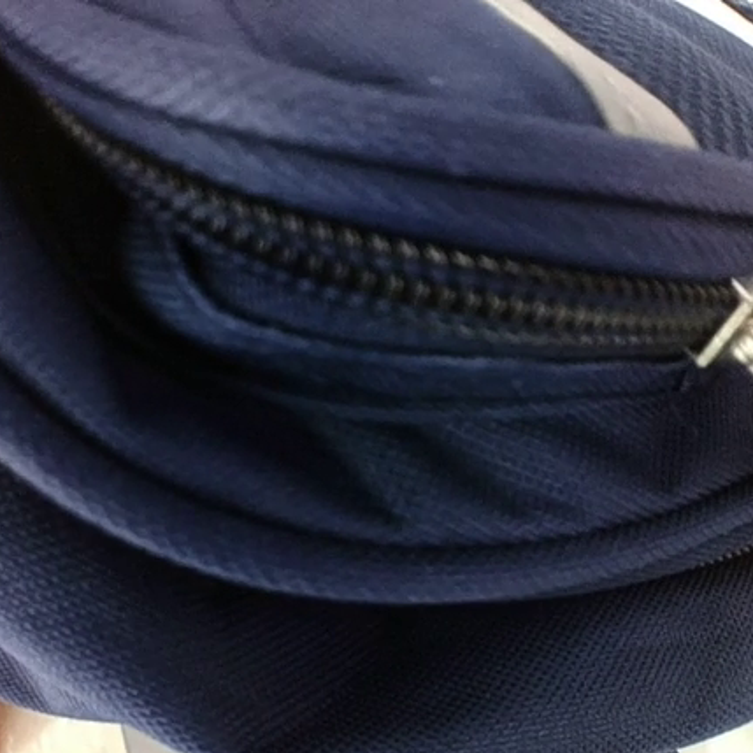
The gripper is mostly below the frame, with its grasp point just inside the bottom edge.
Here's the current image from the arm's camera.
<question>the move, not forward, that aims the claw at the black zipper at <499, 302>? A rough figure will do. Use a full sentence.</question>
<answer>To face the black zipper at <499, 302> head-on, the hand should translate 7 mm to the right and 73 mm up.</answer>
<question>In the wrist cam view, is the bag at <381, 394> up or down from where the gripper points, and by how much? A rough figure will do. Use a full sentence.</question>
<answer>Relative to where the jaws point in the wrist view, the bag at <381, 394> is 62 mm up.</answer>
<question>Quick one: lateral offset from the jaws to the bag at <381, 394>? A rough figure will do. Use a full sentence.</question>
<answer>For the fingers to line up with the bag at <381, 394>, the hand should shift 5 mm to the left.</answer>
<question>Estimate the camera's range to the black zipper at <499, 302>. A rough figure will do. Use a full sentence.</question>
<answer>From where the picture was taken, the black zipper at <499, 302> is about 56 mm away.</answer>
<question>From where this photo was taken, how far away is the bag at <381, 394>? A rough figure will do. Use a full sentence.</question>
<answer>Measured from the camera, the bag at <381, 394> is 64 mm away.</answer>
